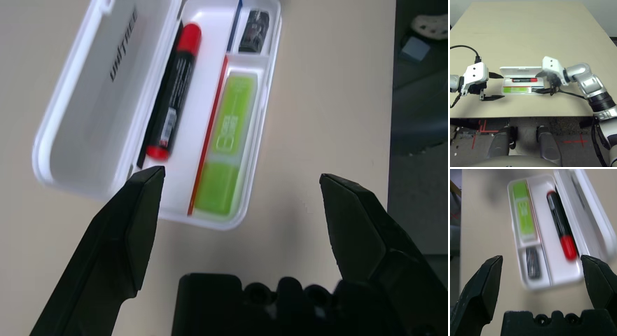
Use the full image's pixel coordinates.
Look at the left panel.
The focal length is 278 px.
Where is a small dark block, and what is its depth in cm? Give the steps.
Pixel: (256, 33)
Opposite edges: (244, 29), (265, 36)
Size in the image = sqrt((265 - 244)^2 + (36 - 29)^2) = 22 px
Physical size ≈ 1.8 cm
Distance from the camera = focal length * physical size / size in the image = 278 * 1.8 / 22 = 22.7 cm
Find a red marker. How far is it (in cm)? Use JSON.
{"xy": [173, 94], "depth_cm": 21.6}
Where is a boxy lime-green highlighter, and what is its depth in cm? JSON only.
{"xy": [229, 144], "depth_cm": 19.8}
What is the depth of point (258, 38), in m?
0.226
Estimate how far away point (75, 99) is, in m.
0.136
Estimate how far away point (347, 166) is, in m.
0.189
